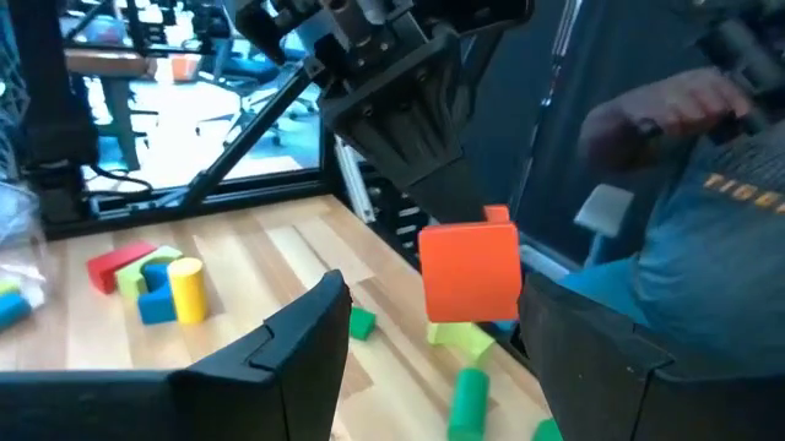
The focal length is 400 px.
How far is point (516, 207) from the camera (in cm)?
226.9
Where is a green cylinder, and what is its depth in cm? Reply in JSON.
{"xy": [470, 399], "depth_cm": 32.7}
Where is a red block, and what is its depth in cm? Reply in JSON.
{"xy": [104, 263], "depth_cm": 40.8}
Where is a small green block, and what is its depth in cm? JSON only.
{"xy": [361, 319], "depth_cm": 40.8}
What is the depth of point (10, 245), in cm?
42.7
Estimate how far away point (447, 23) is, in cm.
19.8
